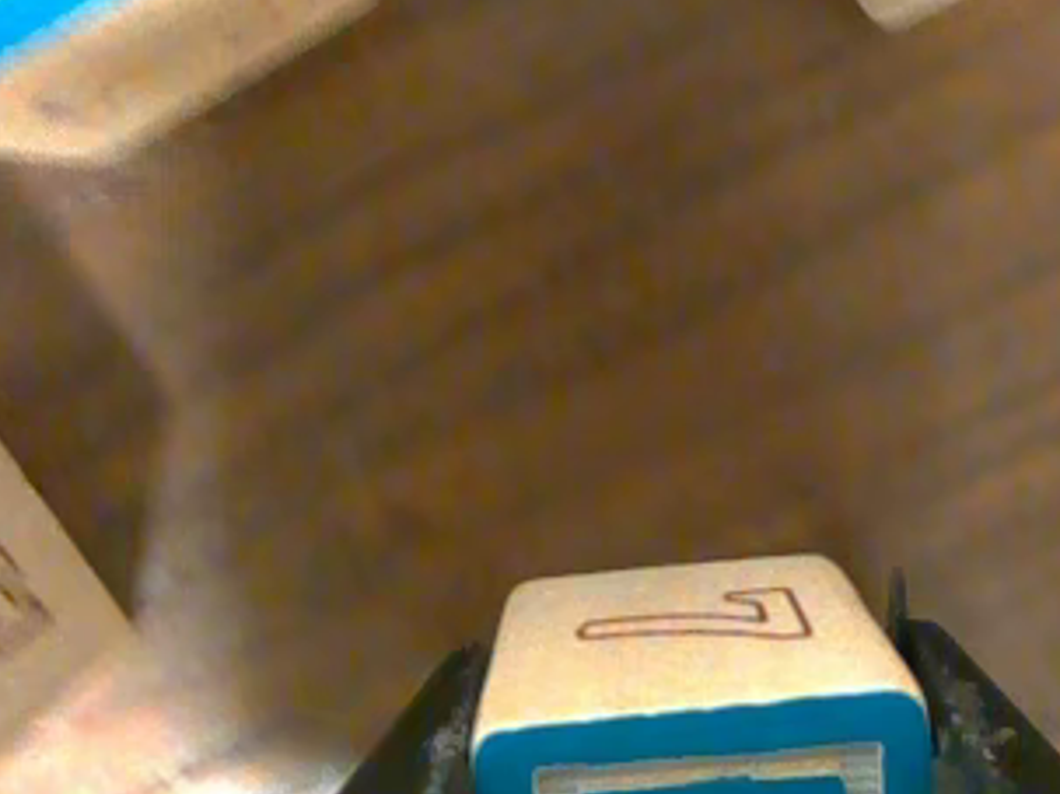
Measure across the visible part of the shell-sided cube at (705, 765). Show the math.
Real size ≈ 3.0 cm
Edges: (477, 779), (928, 753)
Size in the image = √((928 − 477)² + (779 − 753)²) = 452 px
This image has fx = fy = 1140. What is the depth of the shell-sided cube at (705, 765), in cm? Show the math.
Depth = focal length × real size ÷ size in the image = 1140 × 3.0 ÷ 452 = 7.6 cm
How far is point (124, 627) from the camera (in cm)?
10.0
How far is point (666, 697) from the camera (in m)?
0.077
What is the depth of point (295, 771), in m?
0.103
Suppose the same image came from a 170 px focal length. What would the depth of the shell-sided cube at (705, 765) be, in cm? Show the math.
Depth = focal length × real size ÷ size in the image = 170 × 3.0 ÷ 452 = 1.1 cm
